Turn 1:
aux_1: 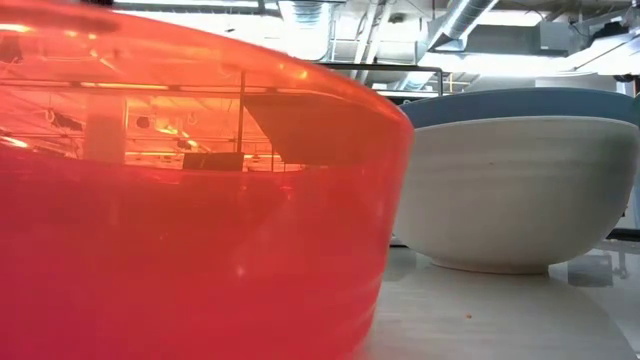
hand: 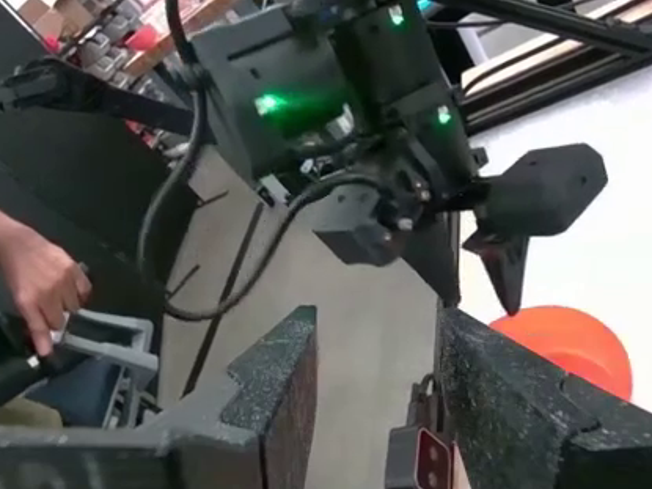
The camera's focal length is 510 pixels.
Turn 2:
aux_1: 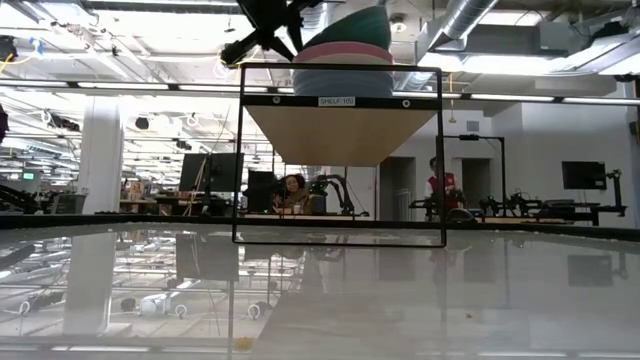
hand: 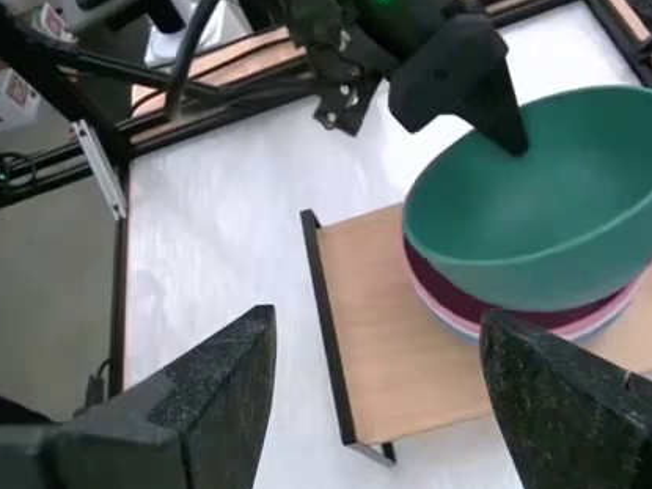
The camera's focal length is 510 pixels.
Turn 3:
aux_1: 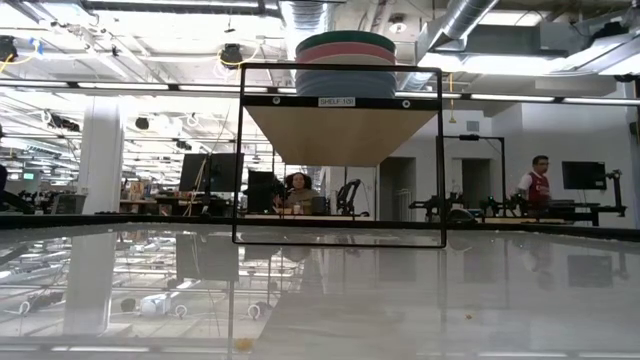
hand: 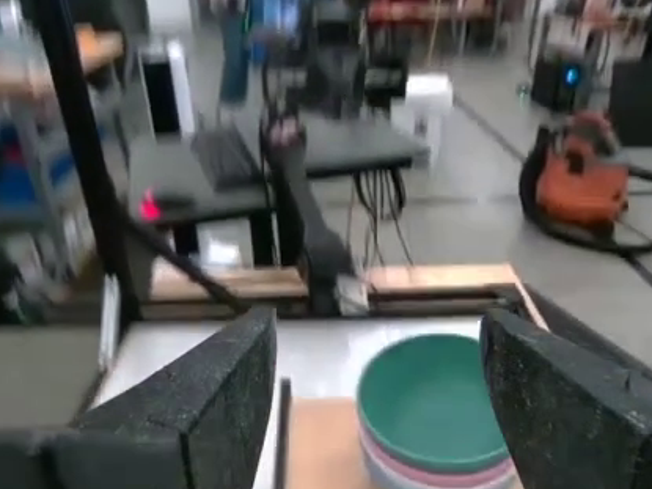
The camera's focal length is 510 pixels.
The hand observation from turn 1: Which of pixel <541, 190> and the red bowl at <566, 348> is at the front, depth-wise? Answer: pixel <541, 190>
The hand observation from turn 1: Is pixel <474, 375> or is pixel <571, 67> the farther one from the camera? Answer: pixel <571, 67>
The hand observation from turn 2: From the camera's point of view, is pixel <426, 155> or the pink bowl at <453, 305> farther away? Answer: pixel <426, 155>
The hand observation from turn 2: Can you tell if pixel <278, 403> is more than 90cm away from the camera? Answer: no
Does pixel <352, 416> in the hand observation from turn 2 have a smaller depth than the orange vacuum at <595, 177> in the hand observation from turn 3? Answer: yes
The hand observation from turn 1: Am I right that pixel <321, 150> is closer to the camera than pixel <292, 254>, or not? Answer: yes
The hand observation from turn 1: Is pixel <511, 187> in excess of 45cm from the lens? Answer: no
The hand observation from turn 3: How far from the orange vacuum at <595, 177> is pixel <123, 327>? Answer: approximately 326.1cm
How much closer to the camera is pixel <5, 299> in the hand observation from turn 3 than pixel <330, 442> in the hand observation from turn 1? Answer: 66.2cm
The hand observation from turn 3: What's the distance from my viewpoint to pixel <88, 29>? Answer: approximately 381.1cm
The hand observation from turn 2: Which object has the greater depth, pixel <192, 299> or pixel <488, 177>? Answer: pixel <192, 299>
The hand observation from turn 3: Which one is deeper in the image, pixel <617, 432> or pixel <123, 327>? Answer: pixel <123, 327>
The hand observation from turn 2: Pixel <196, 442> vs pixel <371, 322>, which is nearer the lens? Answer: pixel <196, 442>
